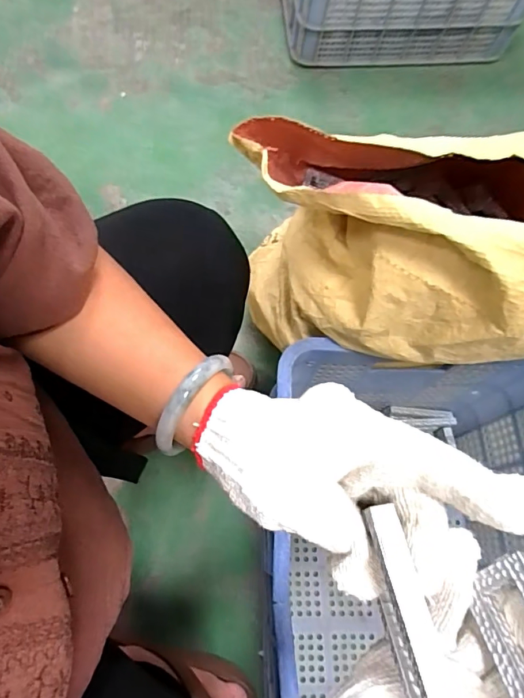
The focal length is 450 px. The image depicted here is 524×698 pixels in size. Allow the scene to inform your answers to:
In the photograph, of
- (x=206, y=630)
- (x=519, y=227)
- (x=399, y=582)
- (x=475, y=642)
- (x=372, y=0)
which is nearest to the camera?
(x=399, y=582)

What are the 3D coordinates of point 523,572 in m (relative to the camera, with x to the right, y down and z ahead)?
(0.136, 0.121, 0.233)

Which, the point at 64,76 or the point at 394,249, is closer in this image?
the point at 394,249

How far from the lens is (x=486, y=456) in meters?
0.68

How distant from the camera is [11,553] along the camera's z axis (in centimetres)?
16.6

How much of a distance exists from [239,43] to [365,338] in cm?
102.0

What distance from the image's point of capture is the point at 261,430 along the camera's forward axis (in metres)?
0.23

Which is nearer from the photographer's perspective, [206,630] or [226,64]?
[206,630]

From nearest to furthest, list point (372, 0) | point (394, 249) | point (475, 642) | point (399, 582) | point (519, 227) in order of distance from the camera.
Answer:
point (399, 582) → point (475, 642) → point (519, 227) → point (394, 249) → point (372, 0)

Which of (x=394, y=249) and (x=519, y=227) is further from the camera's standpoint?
(x=394, y=249)

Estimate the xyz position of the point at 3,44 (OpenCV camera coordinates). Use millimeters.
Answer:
(-625, -709, 1111)

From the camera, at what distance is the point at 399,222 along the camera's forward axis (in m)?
0.38

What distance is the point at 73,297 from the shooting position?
0.806 ft

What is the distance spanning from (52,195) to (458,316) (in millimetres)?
346

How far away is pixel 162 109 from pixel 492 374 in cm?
89.9

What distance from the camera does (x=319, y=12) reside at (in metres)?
1.07

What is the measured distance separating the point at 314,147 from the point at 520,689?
0.51 meters

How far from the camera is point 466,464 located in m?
0.20

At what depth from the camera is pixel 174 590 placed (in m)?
0.64

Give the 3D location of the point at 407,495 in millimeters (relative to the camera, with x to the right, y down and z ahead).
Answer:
(69, 73, 212)

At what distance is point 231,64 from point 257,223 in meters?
0.47

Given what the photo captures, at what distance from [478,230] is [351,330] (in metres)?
0.15

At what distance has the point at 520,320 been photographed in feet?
1.25
